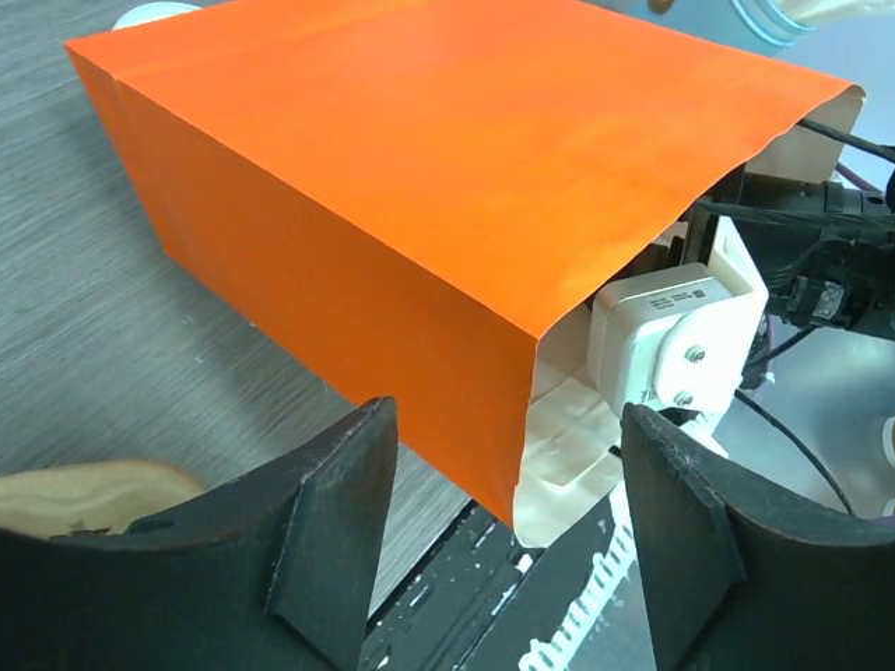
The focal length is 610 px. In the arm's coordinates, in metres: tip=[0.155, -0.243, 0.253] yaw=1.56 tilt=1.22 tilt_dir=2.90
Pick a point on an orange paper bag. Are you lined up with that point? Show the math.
Orange paper bag: pixel (407, 161)
Going straight down, the gripper lands at: (507, 411)
Offset right in the image ≈ -0.019 m
Offset up in the image ≈ 0.080 m
Image right, in the arm's axes = (cos(yaw), sin(yaw)) = (cos(1.56), sin(1.56)) = (0.011, 1.000)
Image up, in the arm's axes = (-sin(yaw), cos(yaw)) = (-1.000, 0.011)
Move = offset right * image right + offset up * image up = -0.019 * (0.011, 1.000) + 0.080 * (-1.000, 0.011) = (-0.080, -0.018) m
Target = tip + move = (0.155, -0.243) + (-0.080, -0.018) = (0.075, -0.261) m
Length of the move = sqrt((-0.080)^2 + (-0.018)^2) = 0.082 m
Lined up (within 0.02 m)? 0.082 >= 0.02, so no
